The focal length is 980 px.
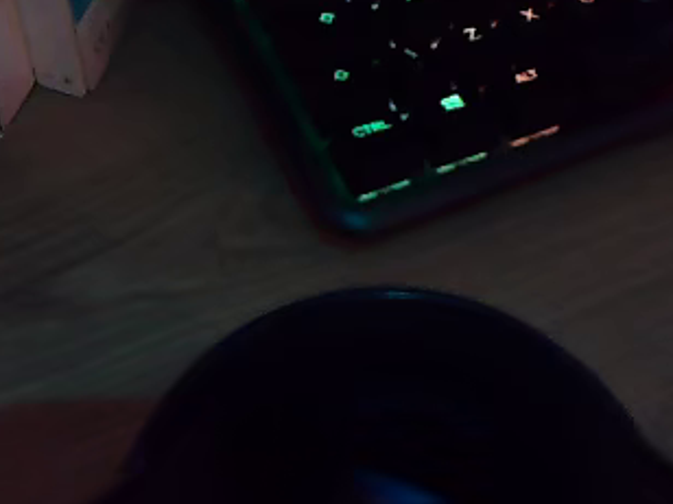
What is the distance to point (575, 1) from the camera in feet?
0.918

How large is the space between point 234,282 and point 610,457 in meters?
0.164

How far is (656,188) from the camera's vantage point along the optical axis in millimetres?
294

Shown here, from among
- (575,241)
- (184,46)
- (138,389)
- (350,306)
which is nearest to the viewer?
(350,306)

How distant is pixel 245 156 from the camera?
291 mm

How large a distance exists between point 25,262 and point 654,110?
0.594 feet

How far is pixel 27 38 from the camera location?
0.280 meters

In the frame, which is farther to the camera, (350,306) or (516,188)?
(516,188)

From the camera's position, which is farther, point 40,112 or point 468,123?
point 40,112

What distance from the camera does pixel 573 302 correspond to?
272 millimetres

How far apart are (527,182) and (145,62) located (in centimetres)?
12.4

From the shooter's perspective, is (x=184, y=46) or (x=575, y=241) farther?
(x=184, y=46)

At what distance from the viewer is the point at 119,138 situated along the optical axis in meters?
0.292

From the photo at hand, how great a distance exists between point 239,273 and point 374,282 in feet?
0.122

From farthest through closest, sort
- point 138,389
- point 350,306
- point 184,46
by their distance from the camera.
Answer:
point 184,46 > point 138,389 > point 350,306

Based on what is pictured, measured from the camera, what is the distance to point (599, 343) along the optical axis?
26.5cm

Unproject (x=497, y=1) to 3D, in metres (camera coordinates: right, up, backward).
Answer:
(0.045, 0.071, -0.277)

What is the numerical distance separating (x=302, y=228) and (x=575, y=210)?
3.18 inches

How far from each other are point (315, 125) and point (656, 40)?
4.01 inches

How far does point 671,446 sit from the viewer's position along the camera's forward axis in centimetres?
25.0

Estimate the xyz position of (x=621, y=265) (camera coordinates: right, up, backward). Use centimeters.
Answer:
(8.1, -0.4, -27.9)

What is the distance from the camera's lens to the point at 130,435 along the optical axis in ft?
0.800

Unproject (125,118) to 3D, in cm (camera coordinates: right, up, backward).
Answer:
(-6.3, 4.0, -29.6)
